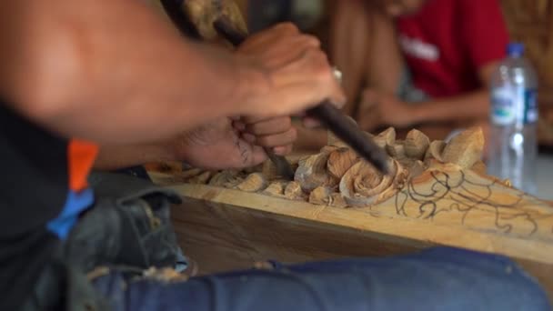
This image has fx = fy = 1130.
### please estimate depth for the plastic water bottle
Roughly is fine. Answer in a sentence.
The plastic water bottle appears at a camera distance of 1.8 metres.

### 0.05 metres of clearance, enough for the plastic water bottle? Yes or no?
no

